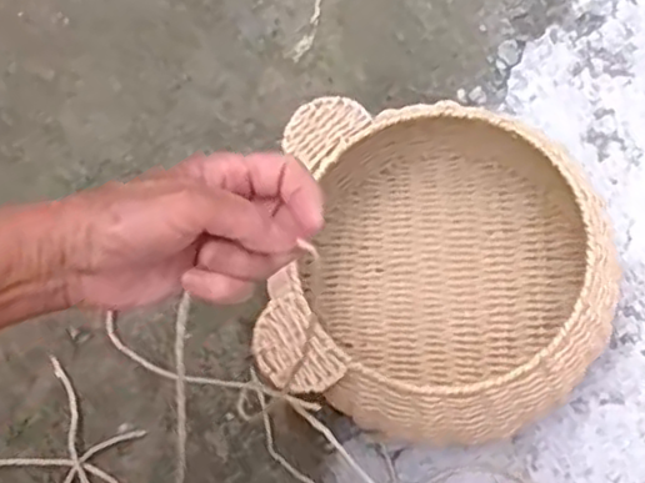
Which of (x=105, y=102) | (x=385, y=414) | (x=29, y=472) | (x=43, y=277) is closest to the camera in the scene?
(x=43, y=277)

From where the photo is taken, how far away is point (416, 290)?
786 millimetres

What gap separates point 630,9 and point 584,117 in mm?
154

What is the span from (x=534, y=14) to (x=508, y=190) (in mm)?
229

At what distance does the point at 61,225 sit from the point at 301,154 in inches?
14.41

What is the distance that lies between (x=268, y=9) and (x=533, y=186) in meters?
0.36

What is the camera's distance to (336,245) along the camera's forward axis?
0.80 metres

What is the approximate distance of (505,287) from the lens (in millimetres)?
773

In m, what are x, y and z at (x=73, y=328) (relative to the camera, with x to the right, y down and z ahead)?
(-0.247, 0.087, 0.795)

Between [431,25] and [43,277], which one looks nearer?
[43,277]

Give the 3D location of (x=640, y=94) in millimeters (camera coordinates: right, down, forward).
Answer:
(345, -160, 852)

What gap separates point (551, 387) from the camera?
636mm

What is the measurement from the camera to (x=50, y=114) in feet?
2.85

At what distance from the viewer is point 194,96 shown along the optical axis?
871 millimetres

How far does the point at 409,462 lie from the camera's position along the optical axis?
0.74 m

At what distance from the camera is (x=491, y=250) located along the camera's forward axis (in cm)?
78.9

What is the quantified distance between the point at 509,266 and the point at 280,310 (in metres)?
0.25

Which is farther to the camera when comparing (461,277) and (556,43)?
(556,43)

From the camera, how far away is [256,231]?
1.256 feet

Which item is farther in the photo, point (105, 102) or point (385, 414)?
point (105, 102)

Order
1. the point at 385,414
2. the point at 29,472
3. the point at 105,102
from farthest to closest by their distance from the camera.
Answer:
the point at 105,102 > the point at 29,472 > the point at 385,414

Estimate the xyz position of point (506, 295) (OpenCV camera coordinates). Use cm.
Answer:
(18.0, 5.2, 76.9)

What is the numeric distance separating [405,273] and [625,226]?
0.23 m
